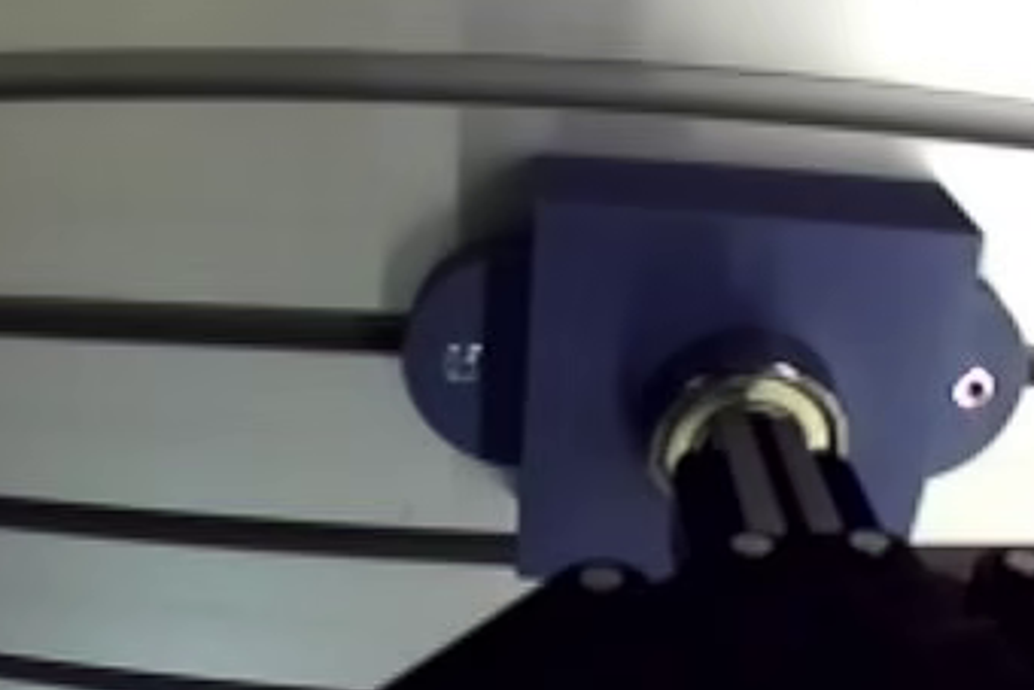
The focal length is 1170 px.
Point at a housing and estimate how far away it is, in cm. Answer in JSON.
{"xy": [606, 317], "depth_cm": 19.0}
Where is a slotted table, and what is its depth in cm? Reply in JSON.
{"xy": [31, 168], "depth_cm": 20.2}
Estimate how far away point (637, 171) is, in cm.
19.6
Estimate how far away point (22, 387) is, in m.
0.225
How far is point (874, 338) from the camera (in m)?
0.192
